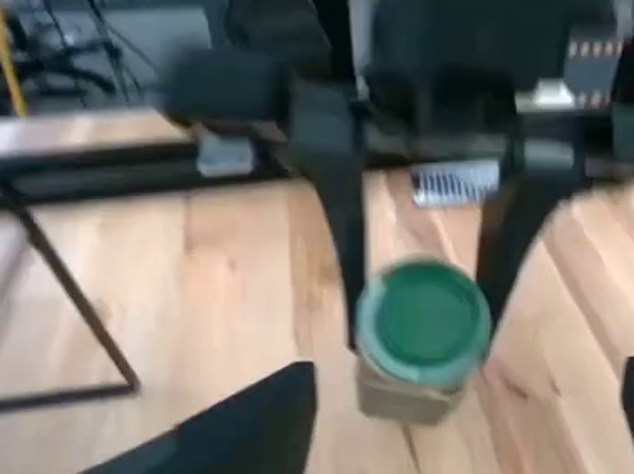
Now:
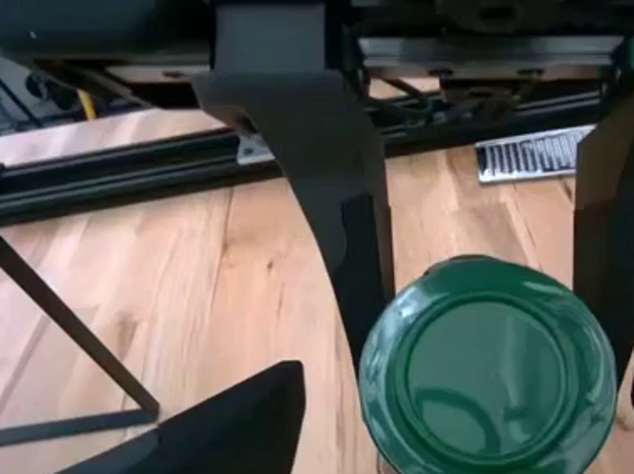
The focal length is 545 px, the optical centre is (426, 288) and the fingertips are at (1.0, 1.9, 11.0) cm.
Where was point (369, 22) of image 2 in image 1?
[375, 119]
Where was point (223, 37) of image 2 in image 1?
[296, 123]
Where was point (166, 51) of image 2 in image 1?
[254, 119]
